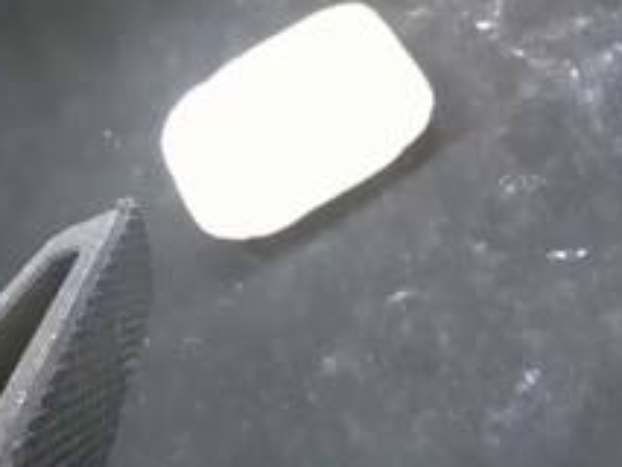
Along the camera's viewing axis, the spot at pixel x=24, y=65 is 42.1cm out.
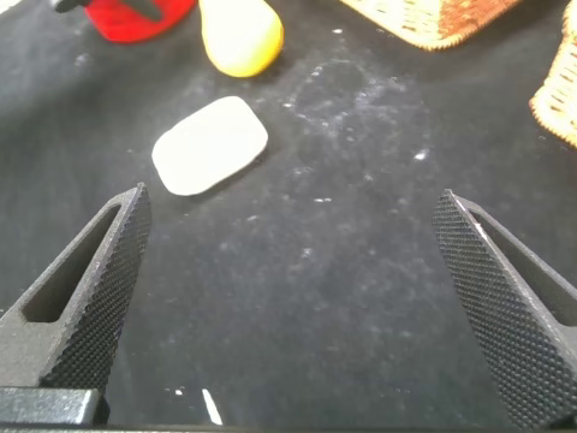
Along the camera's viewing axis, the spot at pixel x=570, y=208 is 23.3cm out.
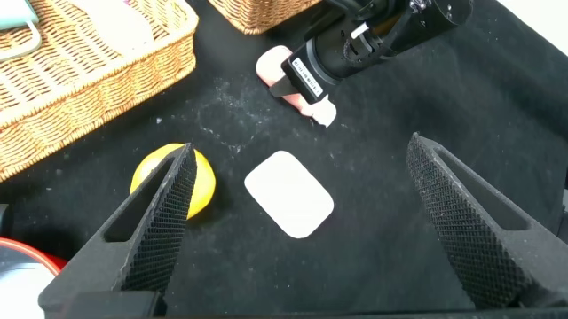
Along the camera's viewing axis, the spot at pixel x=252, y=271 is 27.0cm out.
